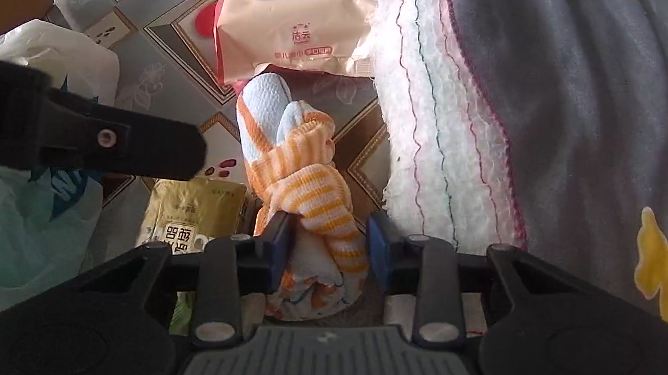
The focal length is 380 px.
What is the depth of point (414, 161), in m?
0.162
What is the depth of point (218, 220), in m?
0.179
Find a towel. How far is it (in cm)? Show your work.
Pixel: (289, 148)
Edge pixels: (262, 200), (348, 187)
Size in the image = √((348 − 262)² + (200 − 187)²) = 87 px
Actual size ≈ 3.1 cm
Distance = focal length × actual size / size in the image = 380 × 3.1 / 87 = 13.5 cm
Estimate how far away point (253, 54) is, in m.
0.237
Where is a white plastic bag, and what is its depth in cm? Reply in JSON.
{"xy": [5, 219], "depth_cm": 16.0}
